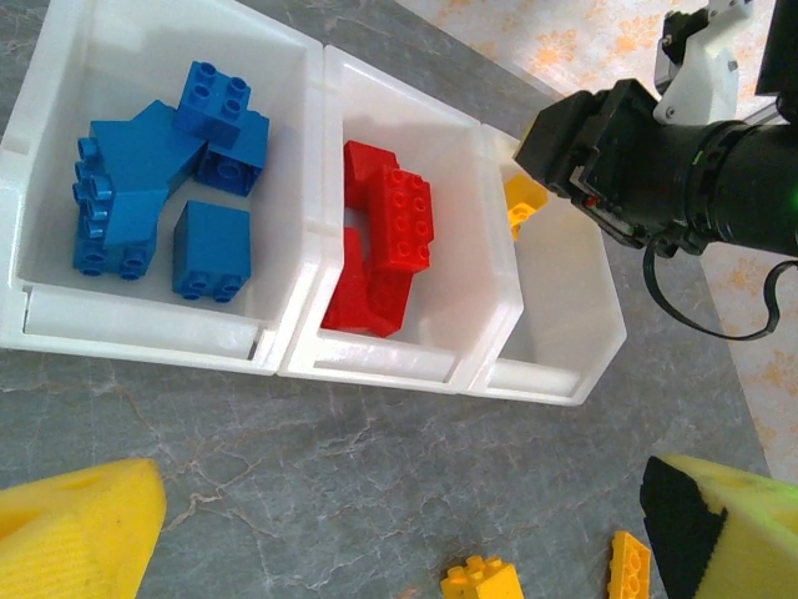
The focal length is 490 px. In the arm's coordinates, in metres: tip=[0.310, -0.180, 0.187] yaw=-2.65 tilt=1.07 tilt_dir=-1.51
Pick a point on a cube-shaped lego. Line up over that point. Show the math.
Cube-shaped lego: pixel (212, 267)
Spot straight below the gripper: (172, 521)
Gap right in the picture ≈ -0.011 m, after correcting for the viewing angle (in raw pixels, the point is right of the landing spot)
Gap up in the picture ≈ 0.110 m
Picture right, in the arm's axes = (cos(yaw), sin(yaw)) = (cos(-2.65), sin(-2.65)) = (-0.882, -0.472)
Picture up, in the arm's axes = (-sin(yaw), cos(yaw)) = (0.472, -0.882)
Move = gap right × picture right + gap up × picture up = -0.011 × (-0.882, -0.472) + 0.110 × (0.472, -0.882) = (0.062, -0.092) m
Target = tip + move = (0.310, -0.180) + (0.062, -0.092) = (0.372, -0.272) m
Length of the move = √(0.062² + (-0.092)²) = 0.111 m
Lined up before moving (within 0.02 m)? 0.111 ≥ 0.02, so no
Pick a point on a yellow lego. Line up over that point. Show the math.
Yellow lego: pixel (486, 579)
Spot straight below the gripper: (172, 521)
Gap right in the picture ≈ 0.161 m
Gap up in the picture ≈ -0.027 m
Picture right, in the arm's axes = (cos(yaw), sin(yaw)) = (cos(-2.65), sin(-2.65)) = (-0.882, -0.472)
Picture up, in the arm's axes = (-sin(yaw), cos(yaw)) = (0.472, -0.882)
Move = gap right × picture right + gap up × picture up = 0.161 × (-0.882, -0.472) + (-0.027) × (0.472, -0.882) = (-0.155, -0.052) m
Target = tip + move = (0.310, -0.180) + (-0.155, -0.052) = (0.155, -0.232) m
Length of the move = √((-0.155)² + (-0.052)²) = 0.163 m
Lined up before moving (within 0.02 m)? 0.163 ≥ 0.02, so no
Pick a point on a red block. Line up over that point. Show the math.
Red block: pixel (364, 159)
Spot straight below the gripper: (172, 521)
Gap right in the picture ≈ 0.070 m
Gap up in the picture ≈ 0.220 m
Picture right, in the arm's axes = (cos(yaw), sin(yaw)) = (cos(-2.65), sin(-2.65)) = (-0.882, -0.472)
Picture up, in the arm's axes = (-sin(yaw), cos(yaw)) = (0.472, -0.882)
Move = gap right × picture right + gap up × picture up = 0.070 × (-0.882, -0.472) + 0.220 × (0.472, -0.882) = (0.042, -0.227) m
Target = tip + move = (0.310, -0.180) + (0.042, -0.227) = (0.352, -0.407) m
Length of the move = √(0.042² + (-0.227)²) = 0.231 m
Lined up before moving (within 0.02 m)? 0.231 ≥ 0.02, so no
